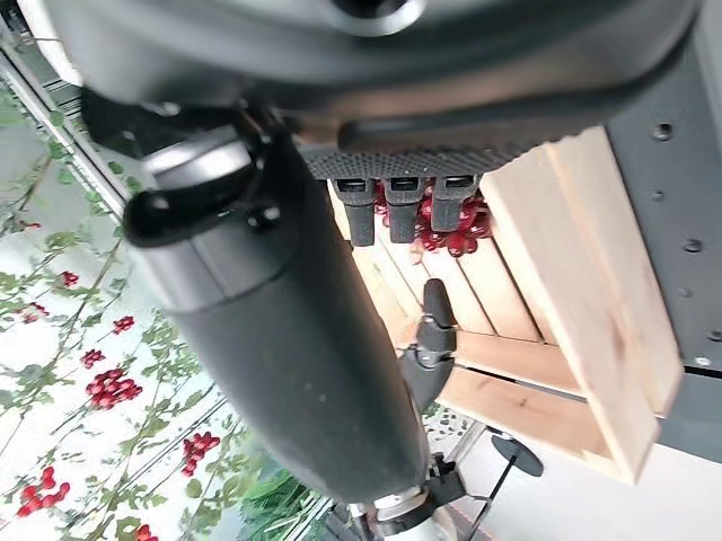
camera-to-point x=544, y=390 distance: 0.369 m
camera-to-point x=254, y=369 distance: 0.064 m
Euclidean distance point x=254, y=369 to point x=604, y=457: 0.337 m
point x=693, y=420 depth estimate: 0.315 m
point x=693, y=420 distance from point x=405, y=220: 0.361 m
